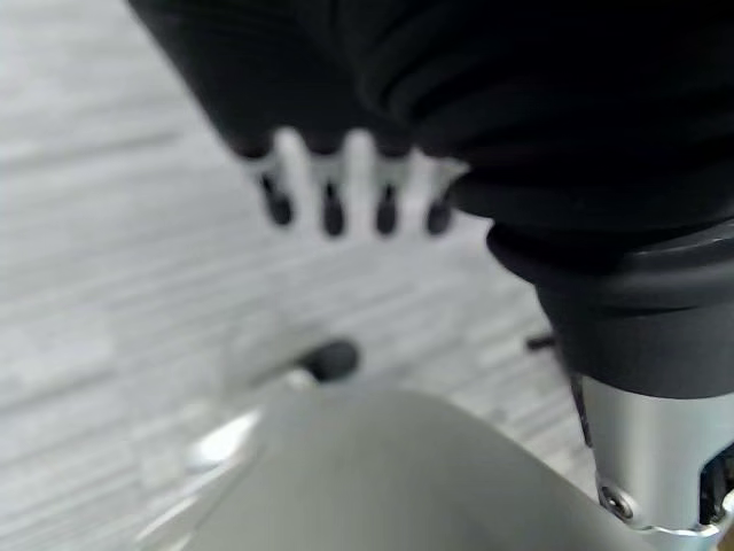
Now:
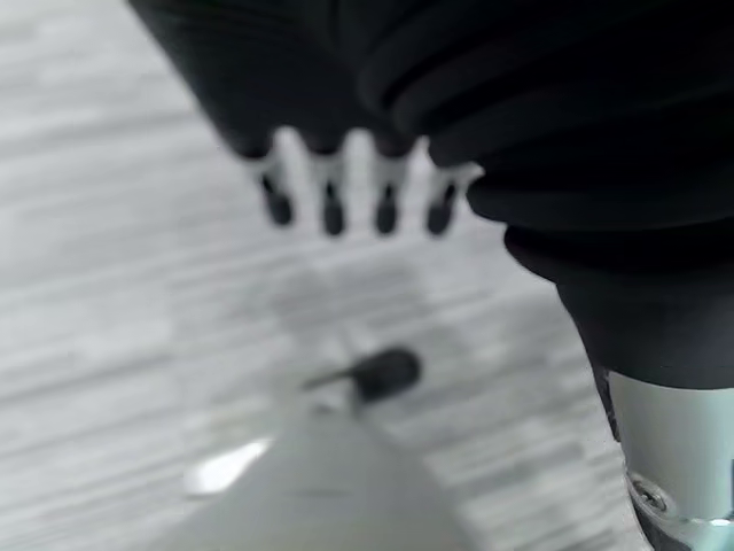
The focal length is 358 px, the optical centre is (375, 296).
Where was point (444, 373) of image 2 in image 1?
[380, 360]
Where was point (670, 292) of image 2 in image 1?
moved
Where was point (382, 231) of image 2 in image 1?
on the gripper
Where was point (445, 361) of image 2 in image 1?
[380, 349]
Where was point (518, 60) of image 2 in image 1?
on the gripper
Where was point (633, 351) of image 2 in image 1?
on the gripper
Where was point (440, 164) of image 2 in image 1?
on the gripper
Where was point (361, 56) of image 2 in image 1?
on the gripper
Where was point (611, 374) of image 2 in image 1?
on the gripper
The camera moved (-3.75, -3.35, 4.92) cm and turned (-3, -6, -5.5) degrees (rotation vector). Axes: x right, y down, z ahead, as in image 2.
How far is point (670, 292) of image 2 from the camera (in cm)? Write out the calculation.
Same point in image 1: it moved, so can't triangulate
Estimated depth ≈ 9.1 cm
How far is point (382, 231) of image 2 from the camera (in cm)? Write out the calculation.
Same point in image 1: it moves with the camera, so can't triangulate
Estimated depth ≈ 19.6 cm
